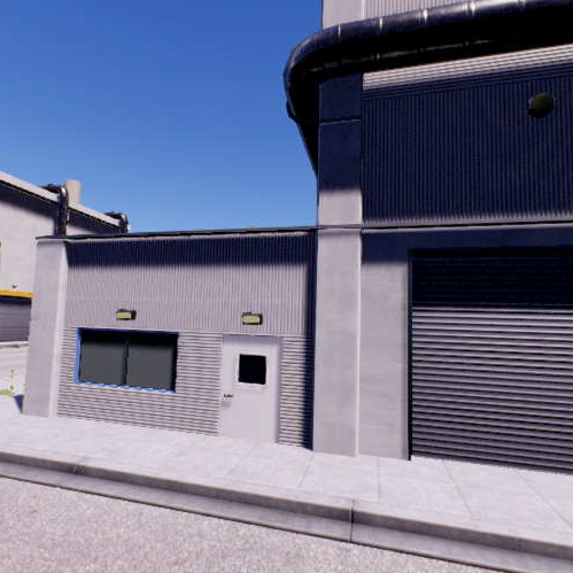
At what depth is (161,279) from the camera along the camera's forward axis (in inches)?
370

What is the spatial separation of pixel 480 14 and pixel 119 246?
9.47 meters

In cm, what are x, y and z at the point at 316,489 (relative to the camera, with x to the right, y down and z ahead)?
(48, 338, 609)

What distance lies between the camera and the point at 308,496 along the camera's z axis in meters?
5.78

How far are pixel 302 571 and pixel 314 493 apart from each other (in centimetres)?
149

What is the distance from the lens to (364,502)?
5.70 meters

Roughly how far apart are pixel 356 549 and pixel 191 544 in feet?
7.30

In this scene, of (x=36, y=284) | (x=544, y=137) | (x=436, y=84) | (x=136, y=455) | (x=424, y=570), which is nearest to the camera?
(x=424, y=570)

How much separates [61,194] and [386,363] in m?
41.7

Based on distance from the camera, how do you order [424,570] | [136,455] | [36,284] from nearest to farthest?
[424,570], [136,455], [36,284]

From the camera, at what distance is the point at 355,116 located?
8507 mm

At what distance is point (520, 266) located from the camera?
25.9 feet

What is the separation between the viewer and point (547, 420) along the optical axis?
751 cm

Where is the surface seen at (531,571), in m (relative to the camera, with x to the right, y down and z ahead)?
(3.00, 3.51, 4.63)

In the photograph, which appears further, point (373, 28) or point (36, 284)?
point (36, 284)

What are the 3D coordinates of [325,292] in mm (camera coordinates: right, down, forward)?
(844, 134, 8225)

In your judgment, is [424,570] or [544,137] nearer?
[424,570]

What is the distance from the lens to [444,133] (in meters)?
8.24

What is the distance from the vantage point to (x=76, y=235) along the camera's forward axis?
9817 millimetres

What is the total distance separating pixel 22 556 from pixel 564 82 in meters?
12.2

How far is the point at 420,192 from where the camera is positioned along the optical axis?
8214 millimetres

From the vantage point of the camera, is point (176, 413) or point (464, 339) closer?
point (464, 339)

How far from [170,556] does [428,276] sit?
274 inches
